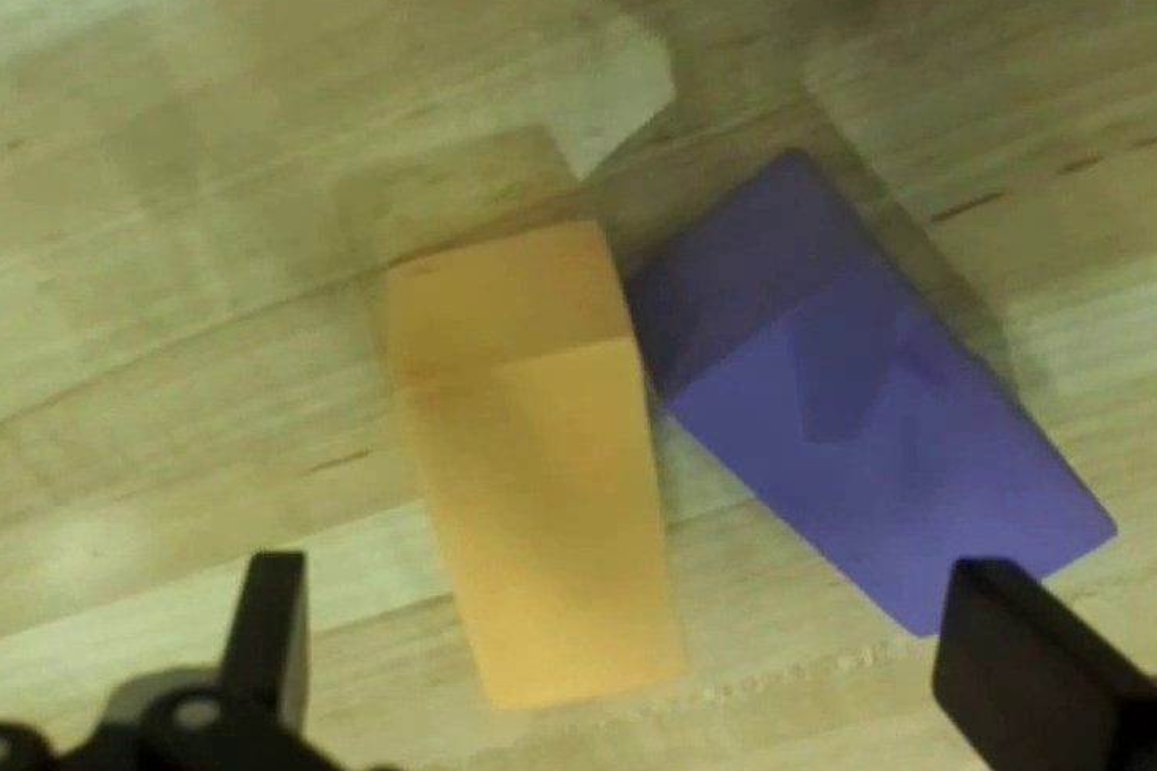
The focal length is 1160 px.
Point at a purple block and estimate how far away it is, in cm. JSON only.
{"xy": [819, 380], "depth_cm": 17.4}
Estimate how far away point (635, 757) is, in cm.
27.6
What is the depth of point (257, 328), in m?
0.212
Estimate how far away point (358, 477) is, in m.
0.229
